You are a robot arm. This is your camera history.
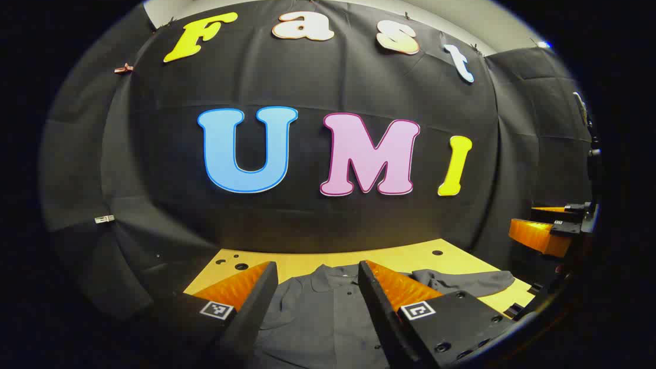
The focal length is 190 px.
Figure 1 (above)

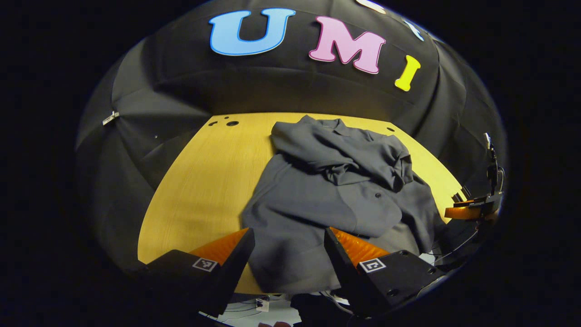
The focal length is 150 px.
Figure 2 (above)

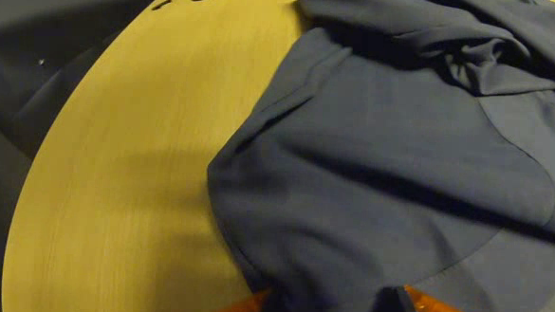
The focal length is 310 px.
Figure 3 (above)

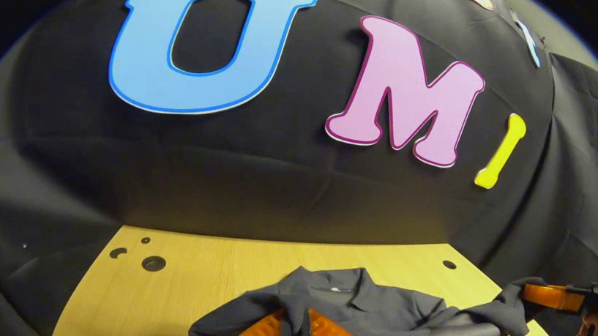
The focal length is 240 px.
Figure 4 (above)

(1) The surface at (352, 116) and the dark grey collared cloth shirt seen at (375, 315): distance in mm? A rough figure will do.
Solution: 435 millimeters
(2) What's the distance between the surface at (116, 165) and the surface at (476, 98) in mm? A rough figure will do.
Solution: 813 millimeters
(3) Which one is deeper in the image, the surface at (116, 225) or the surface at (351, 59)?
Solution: the surface at (116, 225)
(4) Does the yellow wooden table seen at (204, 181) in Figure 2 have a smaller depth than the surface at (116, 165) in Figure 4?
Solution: yes
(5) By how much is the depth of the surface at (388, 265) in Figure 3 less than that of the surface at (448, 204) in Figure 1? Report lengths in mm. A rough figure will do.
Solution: 608 millimeters
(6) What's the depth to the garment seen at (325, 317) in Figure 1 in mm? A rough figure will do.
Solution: 393 millimeters
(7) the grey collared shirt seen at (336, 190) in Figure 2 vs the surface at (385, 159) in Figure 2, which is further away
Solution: the surface at (385, 159) in Figure 2
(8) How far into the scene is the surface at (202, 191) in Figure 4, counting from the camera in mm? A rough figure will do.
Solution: 438 millimeters
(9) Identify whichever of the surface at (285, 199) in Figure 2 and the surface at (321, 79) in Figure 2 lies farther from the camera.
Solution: the surface at (321, 79) in Figure 2
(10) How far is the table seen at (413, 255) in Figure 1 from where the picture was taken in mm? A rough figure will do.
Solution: 712 millimeters
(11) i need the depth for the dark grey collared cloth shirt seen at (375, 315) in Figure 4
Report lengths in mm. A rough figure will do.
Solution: 356 millimeters
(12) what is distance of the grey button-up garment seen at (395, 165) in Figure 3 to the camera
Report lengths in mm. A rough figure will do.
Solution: 159 millimeters
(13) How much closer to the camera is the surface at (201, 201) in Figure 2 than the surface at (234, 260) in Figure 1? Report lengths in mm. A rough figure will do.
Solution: 382 millimeters
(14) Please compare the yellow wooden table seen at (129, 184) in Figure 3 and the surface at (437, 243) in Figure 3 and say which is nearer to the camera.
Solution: the surface at (437, 243) in Figure 3
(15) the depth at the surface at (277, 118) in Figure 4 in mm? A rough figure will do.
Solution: 394 millimeters
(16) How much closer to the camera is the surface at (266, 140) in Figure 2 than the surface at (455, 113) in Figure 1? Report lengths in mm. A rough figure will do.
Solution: 171 millimeters
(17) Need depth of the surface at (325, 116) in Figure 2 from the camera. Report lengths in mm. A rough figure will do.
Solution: 677 millimeters
